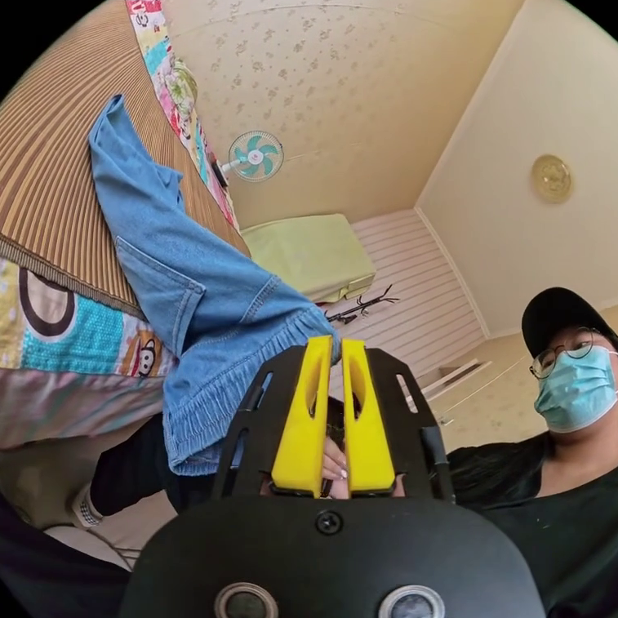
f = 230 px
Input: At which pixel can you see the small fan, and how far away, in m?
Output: (x=255, y=156), 1.43 m
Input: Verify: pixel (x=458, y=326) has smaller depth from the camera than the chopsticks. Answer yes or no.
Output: I can't tell, because I don't see any chopsticks.
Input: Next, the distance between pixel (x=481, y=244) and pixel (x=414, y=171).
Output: Approximately 1.24 m.
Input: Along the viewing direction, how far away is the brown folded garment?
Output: I don't see any brown folded garment in this image.
